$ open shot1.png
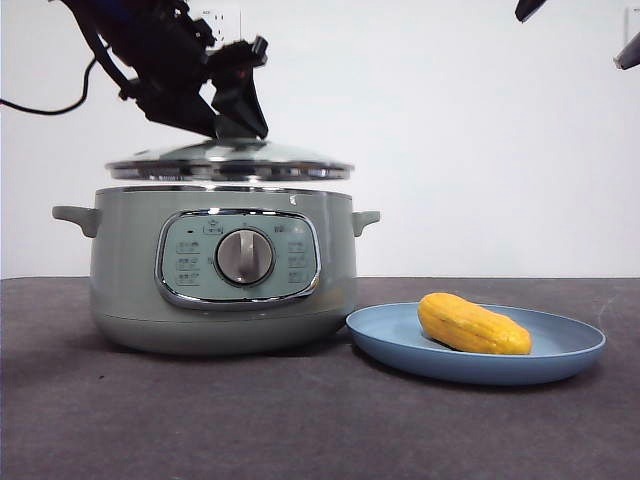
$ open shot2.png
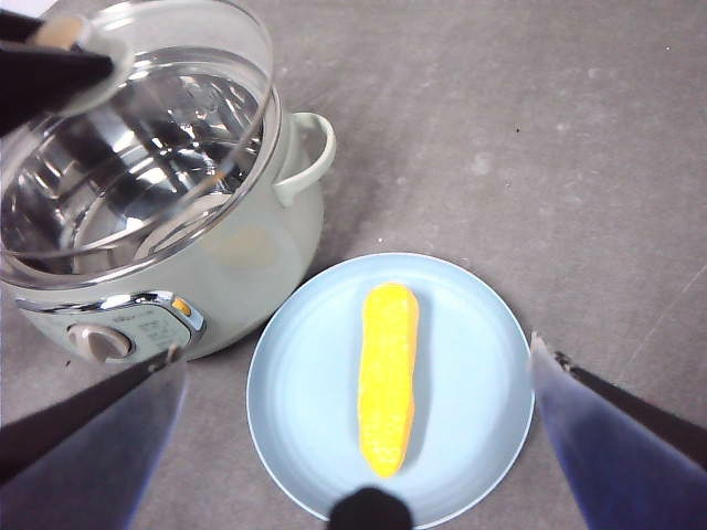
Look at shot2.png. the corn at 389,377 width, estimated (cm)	3.8
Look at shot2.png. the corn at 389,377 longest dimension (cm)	13.2
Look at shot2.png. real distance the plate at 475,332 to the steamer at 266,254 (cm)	16.4
